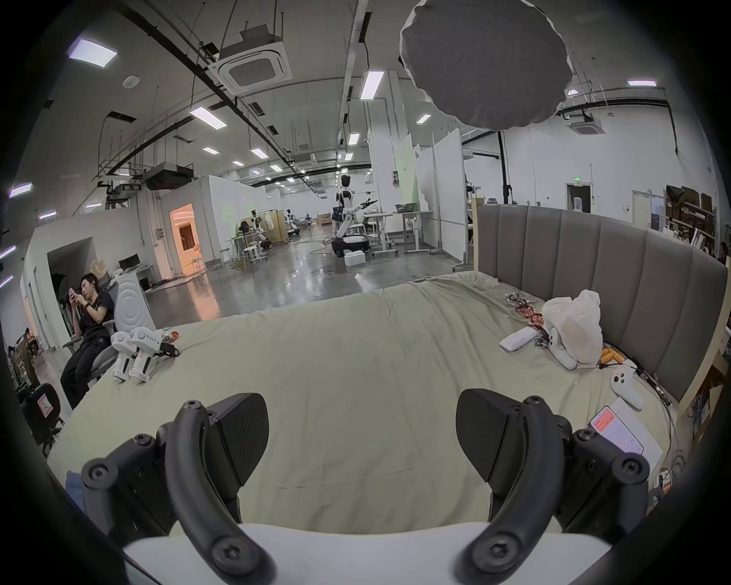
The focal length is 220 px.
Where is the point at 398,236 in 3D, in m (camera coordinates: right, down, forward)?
(0.823, -1.409, 5.253)

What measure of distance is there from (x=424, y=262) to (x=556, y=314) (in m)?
2.811

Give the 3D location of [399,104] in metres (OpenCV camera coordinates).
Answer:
(0.961, -5.319, 4.539)

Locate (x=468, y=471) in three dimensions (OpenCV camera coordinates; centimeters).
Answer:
(16.2, 28.2, 23.9)

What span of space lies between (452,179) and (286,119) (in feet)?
20.132

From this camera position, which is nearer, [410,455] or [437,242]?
[410,455]

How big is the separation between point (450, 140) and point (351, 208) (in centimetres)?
212.8

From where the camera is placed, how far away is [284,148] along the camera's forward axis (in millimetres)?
6249

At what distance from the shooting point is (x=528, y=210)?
2.089 feet

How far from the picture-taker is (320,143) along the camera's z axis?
628.5 centimetres

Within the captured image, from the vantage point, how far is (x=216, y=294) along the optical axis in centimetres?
321.2

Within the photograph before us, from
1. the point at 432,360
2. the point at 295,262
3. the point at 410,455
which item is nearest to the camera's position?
the point at 410,455

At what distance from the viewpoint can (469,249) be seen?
103.16 inches

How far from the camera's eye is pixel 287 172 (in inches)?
253.92

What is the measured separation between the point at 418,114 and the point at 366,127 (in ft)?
5.906

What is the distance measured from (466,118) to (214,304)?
3.585 m

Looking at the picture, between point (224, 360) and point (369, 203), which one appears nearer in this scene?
point (224, 360)

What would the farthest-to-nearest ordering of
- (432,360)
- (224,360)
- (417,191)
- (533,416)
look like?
1. (417,191)
2. (224,360)
3. (432,360)
4. (533,416)

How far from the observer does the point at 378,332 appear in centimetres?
67.2

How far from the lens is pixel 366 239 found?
155.69 inches

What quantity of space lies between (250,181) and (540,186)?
32.199 feet

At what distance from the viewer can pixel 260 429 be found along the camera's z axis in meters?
0.084

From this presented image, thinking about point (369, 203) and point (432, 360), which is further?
point (369, 203)
